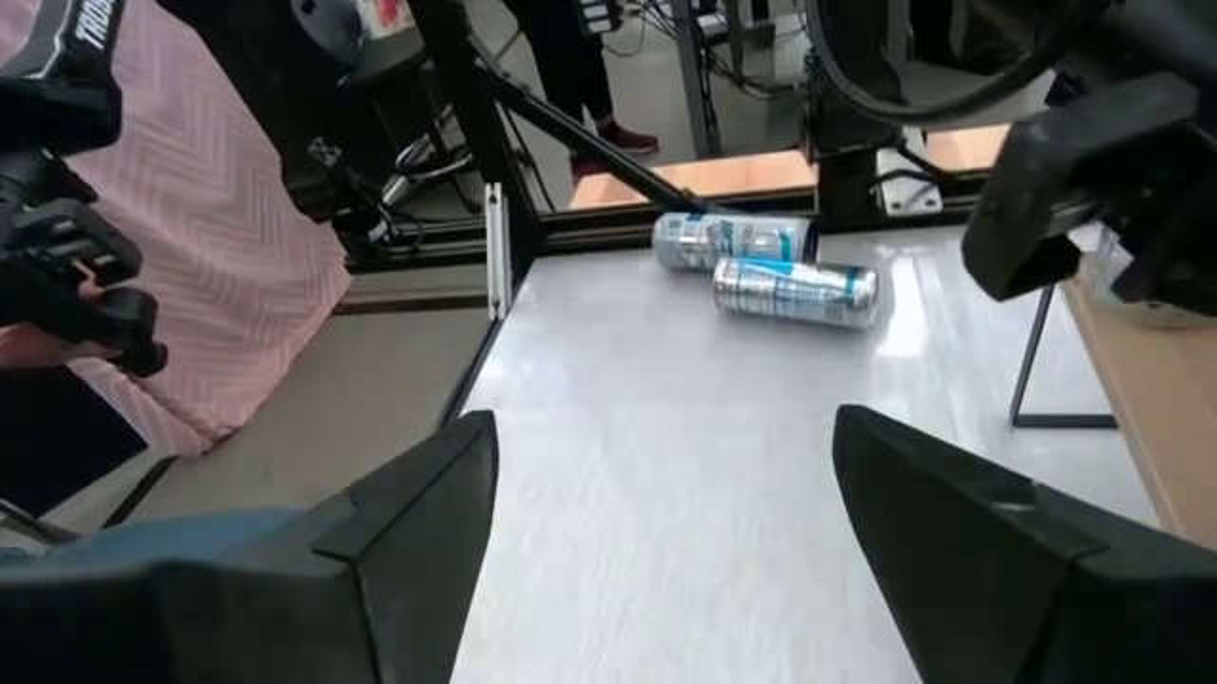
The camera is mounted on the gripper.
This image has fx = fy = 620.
To pick up the can seen at x=822, y=293, how wide is it across? Report lengths in millimeters. -> 47 mm
How long is the can seen at x=822, y=293, as best you can tell? Report lengths in millimeters. -> 137 mm
distance camera the can seen at x=822, y=293
Report lengths in millimeters. -> 513 mm
